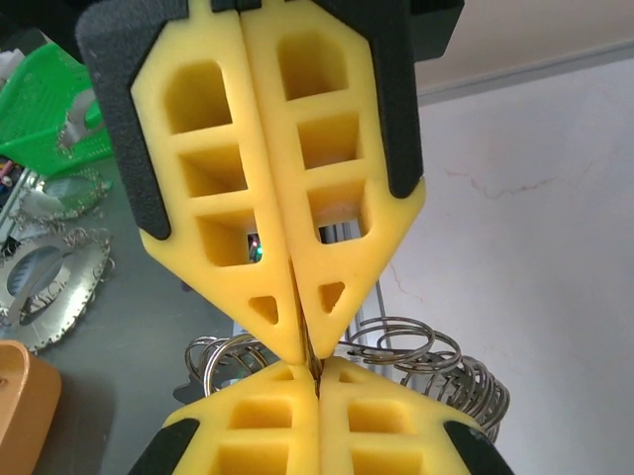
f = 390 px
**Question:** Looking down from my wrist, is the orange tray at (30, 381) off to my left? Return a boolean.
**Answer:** True

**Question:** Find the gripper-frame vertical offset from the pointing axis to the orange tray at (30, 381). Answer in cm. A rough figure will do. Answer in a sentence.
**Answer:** The up/down move of the end effector in its own frame that lines it up with the orange tray at (30, 381) is 24 centimeters down.

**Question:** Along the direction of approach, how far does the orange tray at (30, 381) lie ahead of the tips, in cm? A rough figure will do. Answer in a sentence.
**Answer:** Moving straight along its axis, the tool tip reaches the level of the orange tray at (30, 381) after 21 centimeters.

